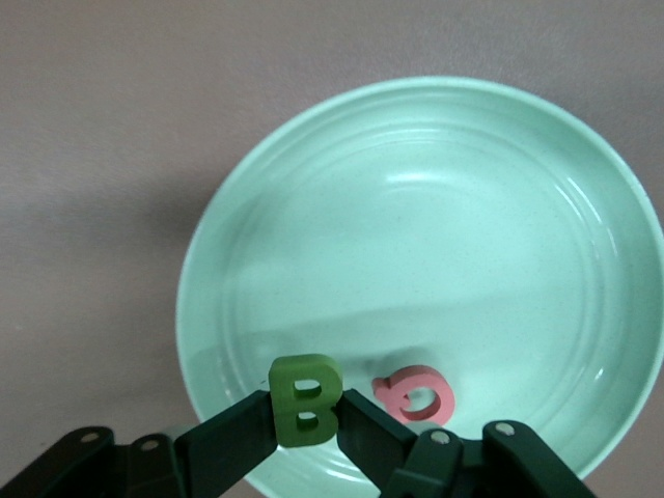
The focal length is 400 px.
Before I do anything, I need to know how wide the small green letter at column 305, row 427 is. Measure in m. 0.02
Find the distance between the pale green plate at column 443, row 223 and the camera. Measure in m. 0.17
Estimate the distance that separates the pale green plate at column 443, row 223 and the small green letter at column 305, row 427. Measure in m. 0.10
